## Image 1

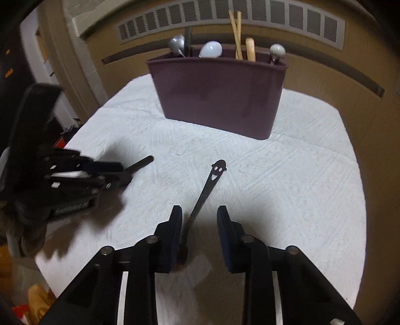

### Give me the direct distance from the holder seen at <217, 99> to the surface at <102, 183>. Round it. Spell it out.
sixteen centimetres

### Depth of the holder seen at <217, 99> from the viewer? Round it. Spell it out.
seventeen centimetres

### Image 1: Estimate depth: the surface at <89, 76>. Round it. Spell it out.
forty-one centimetres

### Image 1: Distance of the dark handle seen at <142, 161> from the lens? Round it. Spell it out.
nineteen centimetres

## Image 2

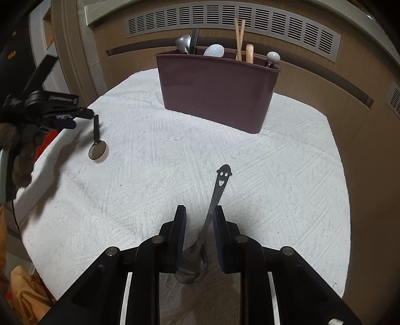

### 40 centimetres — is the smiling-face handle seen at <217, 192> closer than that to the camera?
yep

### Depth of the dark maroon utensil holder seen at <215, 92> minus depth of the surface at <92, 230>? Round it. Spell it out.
six centimetres

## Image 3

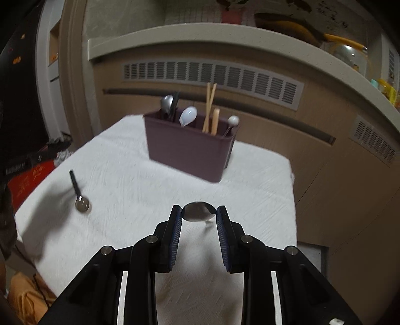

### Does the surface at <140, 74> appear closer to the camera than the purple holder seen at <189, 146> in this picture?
nope

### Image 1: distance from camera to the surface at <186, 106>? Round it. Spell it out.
twenty-one centimetres

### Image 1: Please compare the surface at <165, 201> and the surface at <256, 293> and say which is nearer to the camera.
the surface at <256, 293>

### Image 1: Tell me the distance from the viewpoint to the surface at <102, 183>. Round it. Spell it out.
thirteen centimetres

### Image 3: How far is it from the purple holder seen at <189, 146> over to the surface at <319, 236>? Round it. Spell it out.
seventy-six centimetres

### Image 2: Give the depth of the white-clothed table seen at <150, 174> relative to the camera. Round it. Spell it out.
eighteen centimetres

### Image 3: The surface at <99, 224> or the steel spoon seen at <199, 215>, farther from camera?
the surface at <99, 224>

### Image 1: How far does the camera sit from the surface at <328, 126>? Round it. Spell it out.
twenty centimetres

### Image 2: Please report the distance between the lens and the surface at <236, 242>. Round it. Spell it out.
seven centimetres

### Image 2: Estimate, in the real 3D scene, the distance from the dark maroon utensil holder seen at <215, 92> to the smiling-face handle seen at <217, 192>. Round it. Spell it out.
thirteen centimetres

